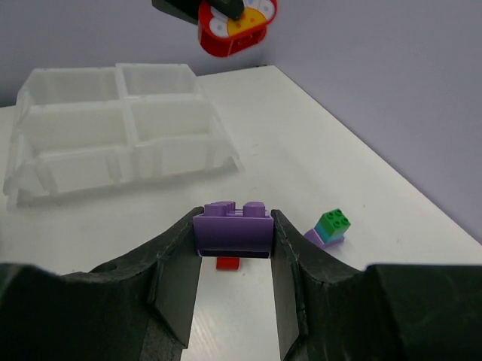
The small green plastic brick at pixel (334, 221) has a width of 3.5 centimetres.
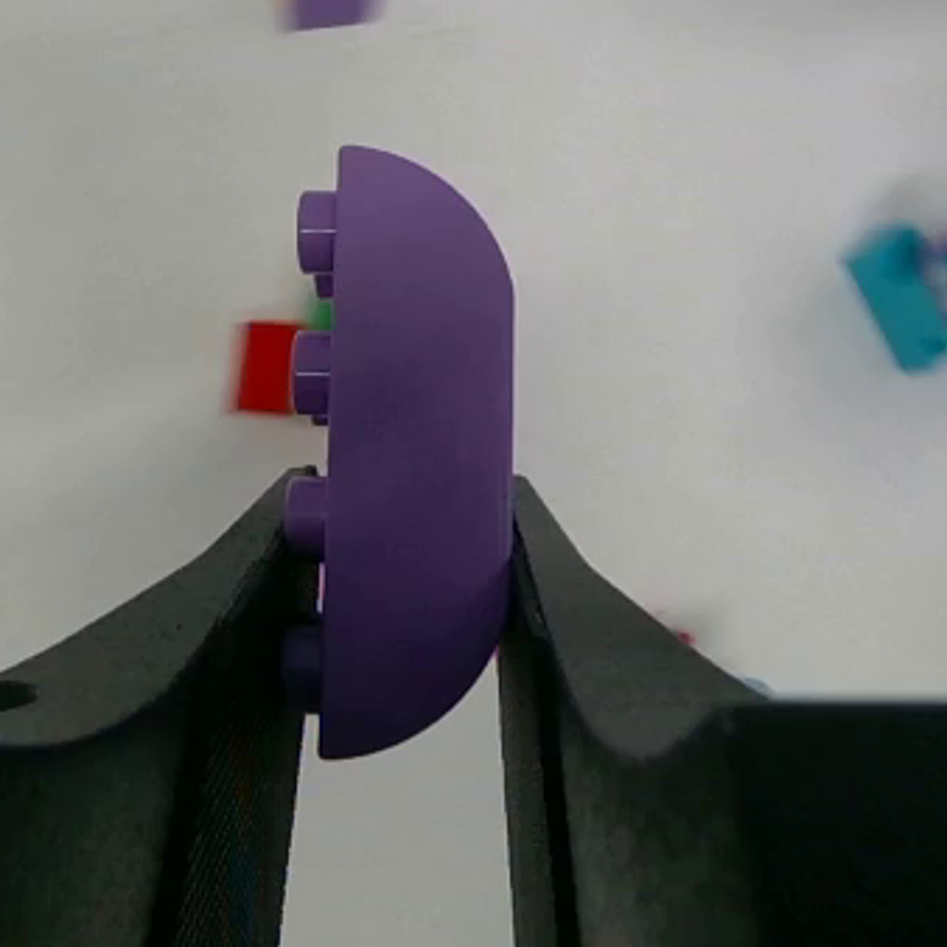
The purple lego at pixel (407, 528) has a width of 1.9 centimetres.
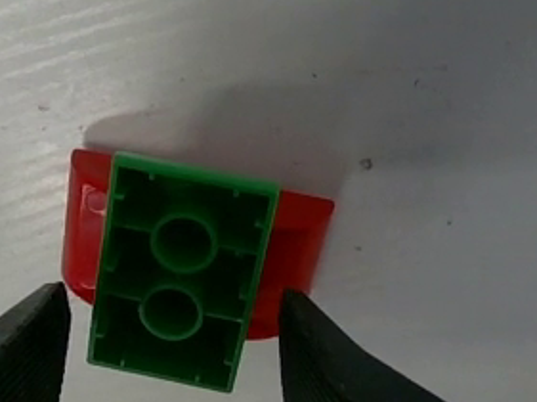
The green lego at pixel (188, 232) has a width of 3.1 centimetres.
